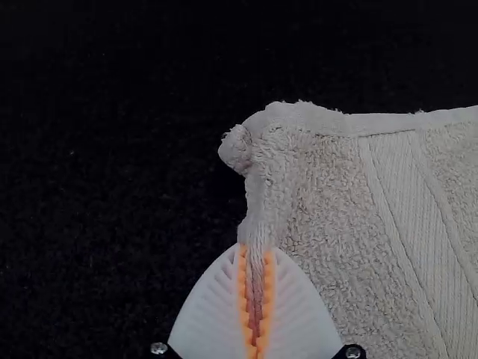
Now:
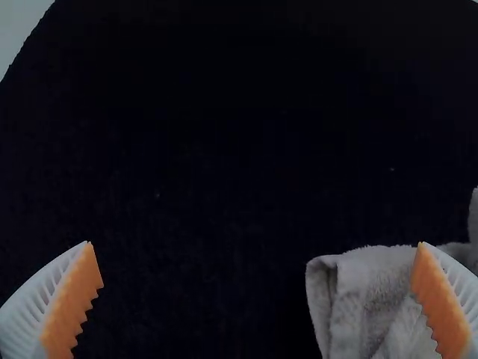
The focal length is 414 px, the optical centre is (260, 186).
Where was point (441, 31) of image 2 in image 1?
out of view
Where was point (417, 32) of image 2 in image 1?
out of view
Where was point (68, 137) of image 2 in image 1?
out of view
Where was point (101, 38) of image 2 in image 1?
out of view
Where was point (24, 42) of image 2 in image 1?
out of view
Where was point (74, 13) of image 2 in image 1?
out of view
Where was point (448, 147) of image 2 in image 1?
out of view
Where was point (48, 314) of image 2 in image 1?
on the gripper
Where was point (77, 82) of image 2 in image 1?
out of view
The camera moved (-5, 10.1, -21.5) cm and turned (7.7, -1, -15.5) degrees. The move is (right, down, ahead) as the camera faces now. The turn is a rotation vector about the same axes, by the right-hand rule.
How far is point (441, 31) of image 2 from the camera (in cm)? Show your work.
Match in image 1: out of view, so can't triangulate
Depth ≈ 51.8 cm
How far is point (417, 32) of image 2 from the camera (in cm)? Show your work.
Match in image 1: out of view, so can't triangulate
Depth ≈ 48.6 cm
